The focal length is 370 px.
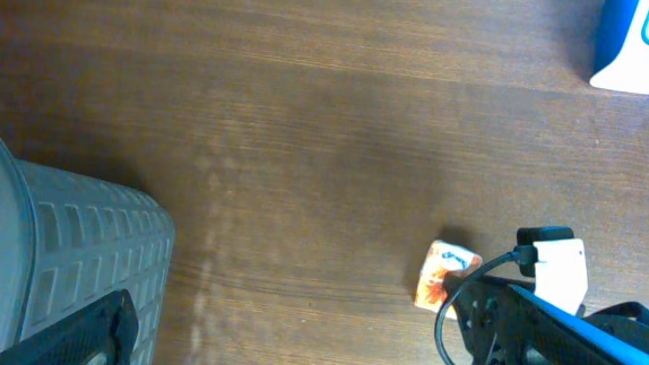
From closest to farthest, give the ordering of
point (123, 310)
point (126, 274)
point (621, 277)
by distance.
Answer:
point (123, 310) → point (126, 274) → point (621, 277)

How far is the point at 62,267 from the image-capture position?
8.23 inches

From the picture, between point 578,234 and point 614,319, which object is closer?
point 614,319

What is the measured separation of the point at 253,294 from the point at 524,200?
0.33 metres

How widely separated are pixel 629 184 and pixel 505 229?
0.501ft

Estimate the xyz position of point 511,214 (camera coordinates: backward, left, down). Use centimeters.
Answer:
(-42.4, -21.5, 3.6)

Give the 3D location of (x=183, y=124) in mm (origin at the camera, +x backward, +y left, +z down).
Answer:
(-436, 169, -69)

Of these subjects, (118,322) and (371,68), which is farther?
(371,68)

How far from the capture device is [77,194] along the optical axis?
0.800ft

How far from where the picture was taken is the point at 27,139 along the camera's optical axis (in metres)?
0.44

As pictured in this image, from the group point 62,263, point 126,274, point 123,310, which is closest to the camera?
point 123,310

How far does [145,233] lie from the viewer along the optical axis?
335 mm

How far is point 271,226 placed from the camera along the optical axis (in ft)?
1.40

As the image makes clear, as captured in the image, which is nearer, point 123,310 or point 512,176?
point 123,310

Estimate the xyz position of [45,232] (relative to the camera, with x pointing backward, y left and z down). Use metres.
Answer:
(-0.195, 0.151, 0.027)

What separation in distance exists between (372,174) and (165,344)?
12.19 inches

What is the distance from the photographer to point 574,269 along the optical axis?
29.9 centimetres

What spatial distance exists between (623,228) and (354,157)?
0.32 m

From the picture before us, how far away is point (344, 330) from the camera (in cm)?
41.9

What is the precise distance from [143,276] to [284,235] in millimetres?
153

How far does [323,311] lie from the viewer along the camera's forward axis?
420mm

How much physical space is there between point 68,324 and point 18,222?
0.423ft

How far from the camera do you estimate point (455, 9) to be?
1.446 feet
